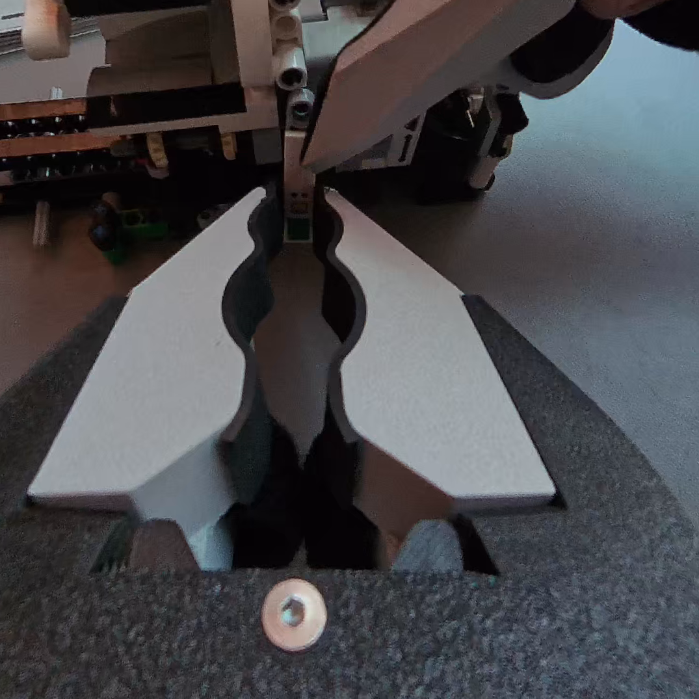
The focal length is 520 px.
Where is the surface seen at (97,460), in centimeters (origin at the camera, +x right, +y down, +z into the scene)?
(-3.3, 1.3, 6.9)

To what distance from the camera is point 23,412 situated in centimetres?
7.3

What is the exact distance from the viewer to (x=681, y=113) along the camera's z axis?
0.677 ft

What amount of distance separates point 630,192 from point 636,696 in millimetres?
184

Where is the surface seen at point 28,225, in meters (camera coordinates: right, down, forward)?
(-0.114, -0.045, 0.171)

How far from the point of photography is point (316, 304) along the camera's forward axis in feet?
0.57

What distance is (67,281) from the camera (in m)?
0.17

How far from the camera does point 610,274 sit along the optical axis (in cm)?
18.5

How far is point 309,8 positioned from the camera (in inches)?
4.75

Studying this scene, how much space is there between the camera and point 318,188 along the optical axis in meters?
0.13

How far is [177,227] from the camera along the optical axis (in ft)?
0.55

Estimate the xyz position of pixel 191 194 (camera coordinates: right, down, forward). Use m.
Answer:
(-0.050, -0.050, 0.153)

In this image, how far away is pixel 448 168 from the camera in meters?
0.17
